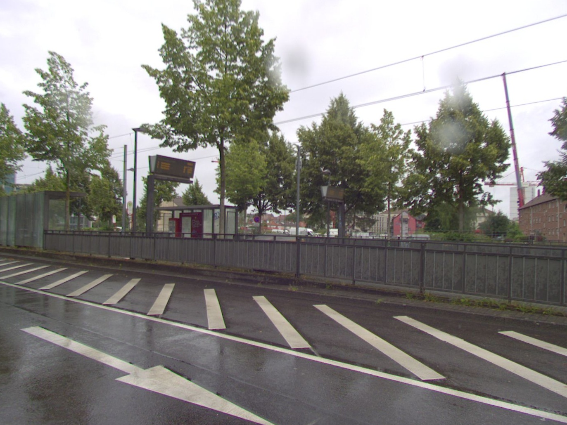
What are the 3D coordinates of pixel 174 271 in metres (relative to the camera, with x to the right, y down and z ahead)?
(-3.22, 1.68, 11.96)

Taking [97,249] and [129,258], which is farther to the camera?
[97,249]

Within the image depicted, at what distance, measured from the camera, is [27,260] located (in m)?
17.7

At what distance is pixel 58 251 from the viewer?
682 inches

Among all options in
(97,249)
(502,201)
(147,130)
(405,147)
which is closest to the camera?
(147,130)

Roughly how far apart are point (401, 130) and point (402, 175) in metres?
2.22

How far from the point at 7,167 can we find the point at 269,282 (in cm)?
2142

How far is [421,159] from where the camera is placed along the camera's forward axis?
3017 centimetres

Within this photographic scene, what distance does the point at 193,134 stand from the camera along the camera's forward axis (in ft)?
39.4

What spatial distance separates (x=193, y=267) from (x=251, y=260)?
2.29m

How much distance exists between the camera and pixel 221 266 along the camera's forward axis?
1098cm

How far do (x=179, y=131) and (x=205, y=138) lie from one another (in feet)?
2.71

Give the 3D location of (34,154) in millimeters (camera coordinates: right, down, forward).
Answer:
(-10288, -2340, 16733)

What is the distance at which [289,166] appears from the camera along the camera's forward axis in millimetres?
42607

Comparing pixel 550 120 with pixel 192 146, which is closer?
pixel 192 146

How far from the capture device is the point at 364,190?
32.1 meters

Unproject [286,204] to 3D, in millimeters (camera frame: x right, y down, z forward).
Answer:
(259, -788, 39429)

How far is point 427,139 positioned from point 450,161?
237 cm

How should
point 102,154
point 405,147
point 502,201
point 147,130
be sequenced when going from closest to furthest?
point 147,130 → point 102,154 → point 405,147 → point 502,201

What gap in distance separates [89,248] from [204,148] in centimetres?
662

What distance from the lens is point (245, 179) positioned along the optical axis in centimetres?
2606

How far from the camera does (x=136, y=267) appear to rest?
13222 mm

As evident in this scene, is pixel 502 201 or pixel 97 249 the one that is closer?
pixel 97 249
